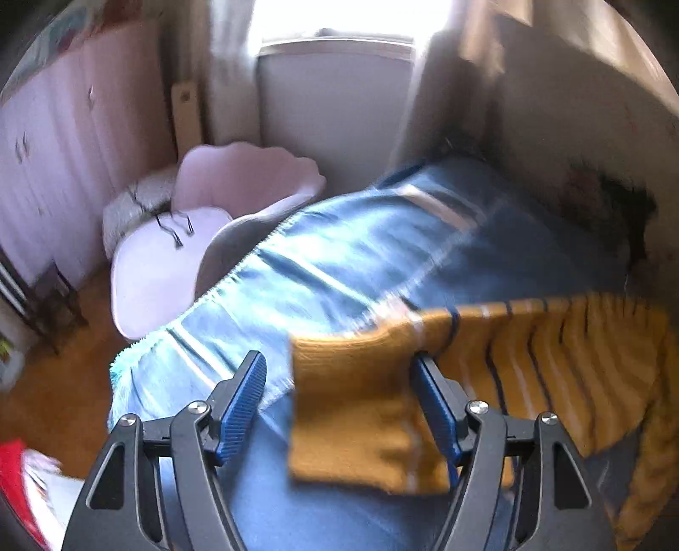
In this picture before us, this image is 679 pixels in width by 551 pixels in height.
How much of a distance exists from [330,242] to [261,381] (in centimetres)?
11.3

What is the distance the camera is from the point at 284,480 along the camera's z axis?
0.093 meters

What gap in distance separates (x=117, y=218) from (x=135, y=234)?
255 millimetres

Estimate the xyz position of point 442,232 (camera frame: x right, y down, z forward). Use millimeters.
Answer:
(86, -44, 201)

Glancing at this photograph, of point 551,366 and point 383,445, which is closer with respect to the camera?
point 383,445

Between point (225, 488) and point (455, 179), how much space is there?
1.107 feet

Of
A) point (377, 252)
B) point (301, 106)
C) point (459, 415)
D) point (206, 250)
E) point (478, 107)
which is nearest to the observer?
point (459, 415)

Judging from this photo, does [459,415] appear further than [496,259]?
No

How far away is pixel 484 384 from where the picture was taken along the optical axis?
0.126 metres

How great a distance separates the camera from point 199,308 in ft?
0.489

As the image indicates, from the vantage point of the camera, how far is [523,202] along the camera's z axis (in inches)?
9.86

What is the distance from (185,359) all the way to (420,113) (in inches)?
14.82

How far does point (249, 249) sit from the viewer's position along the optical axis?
43.6cm

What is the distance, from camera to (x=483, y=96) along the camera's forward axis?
245mm

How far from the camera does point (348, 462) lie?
98mm

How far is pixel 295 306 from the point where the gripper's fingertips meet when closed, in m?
0.041

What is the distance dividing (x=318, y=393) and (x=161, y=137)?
1.460 metres

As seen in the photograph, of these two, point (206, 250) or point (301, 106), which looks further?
point (301, 106)

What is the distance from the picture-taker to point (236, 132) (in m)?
0.693

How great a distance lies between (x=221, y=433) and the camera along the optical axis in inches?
2.55

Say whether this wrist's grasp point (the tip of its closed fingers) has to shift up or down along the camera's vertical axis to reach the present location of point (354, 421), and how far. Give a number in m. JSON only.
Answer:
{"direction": "down", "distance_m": 0.029}

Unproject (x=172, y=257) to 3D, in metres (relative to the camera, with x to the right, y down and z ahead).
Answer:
(-0.420, -0.071, 0.566)

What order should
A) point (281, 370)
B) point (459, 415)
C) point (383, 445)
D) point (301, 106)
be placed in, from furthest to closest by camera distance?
point (301, 106)
point (281, 370)
point (383, 445)
point (459, 415)

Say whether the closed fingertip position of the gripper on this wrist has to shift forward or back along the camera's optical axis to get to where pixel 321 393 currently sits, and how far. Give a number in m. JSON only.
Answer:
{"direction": "back", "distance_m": 0.020}

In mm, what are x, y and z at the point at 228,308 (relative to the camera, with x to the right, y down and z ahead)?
(-67, 14, 150)

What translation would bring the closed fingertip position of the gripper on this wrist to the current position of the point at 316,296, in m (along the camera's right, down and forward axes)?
(-0.013, -0.028, 0.028)

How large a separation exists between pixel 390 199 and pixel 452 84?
220mm
